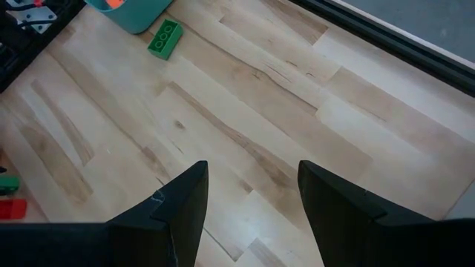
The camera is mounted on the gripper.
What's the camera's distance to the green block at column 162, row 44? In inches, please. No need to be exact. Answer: Approx. 16 in
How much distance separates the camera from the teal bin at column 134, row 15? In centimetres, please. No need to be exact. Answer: Approx. 41 cm
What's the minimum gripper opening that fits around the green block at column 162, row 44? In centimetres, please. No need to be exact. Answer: Approx. 4 cm
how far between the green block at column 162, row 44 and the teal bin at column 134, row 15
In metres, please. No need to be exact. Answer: Approx. 0.07 m
